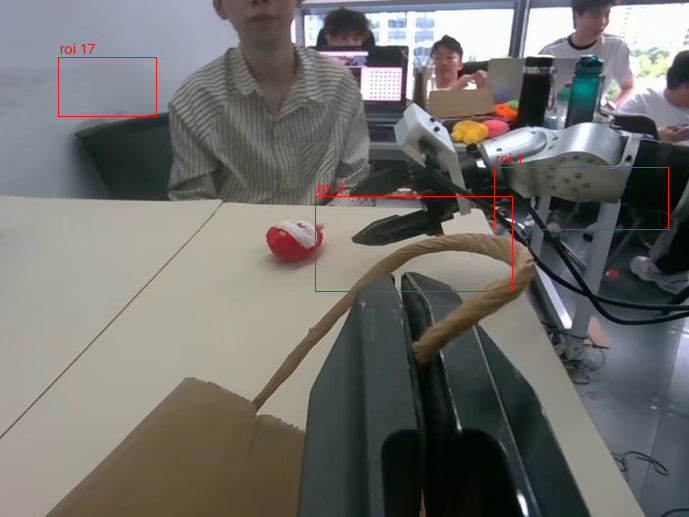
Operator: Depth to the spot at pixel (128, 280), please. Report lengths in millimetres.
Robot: 497 millimeters
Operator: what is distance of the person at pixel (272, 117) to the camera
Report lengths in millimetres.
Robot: 882 millimeters
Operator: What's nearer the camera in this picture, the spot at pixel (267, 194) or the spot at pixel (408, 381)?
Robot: the spot at pixel (408, 381)
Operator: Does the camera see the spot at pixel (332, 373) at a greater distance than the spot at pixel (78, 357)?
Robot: no
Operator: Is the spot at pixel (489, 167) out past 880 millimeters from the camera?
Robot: no
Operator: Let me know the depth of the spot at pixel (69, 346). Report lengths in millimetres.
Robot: 393 millimeters
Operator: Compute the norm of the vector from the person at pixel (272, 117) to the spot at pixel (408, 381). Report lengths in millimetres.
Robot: 882 millimeters
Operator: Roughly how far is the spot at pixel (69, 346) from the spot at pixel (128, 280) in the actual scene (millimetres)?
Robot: 117 millimeters
